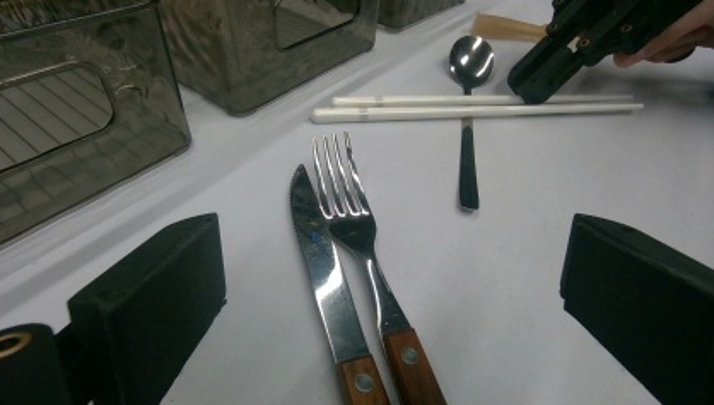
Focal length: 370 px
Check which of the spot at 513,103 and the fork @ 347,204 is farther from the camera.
The spot at 513,103.
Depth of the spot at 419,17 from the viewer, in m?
0.355 m.
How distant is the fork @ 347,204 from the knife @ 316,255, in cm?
3.6 cm.
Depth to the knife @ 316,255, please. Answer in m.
0.162 m.
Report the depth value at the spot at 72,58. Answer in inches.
5.5 in.
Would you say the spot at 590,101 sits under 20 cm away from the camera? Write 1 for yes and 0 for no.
0
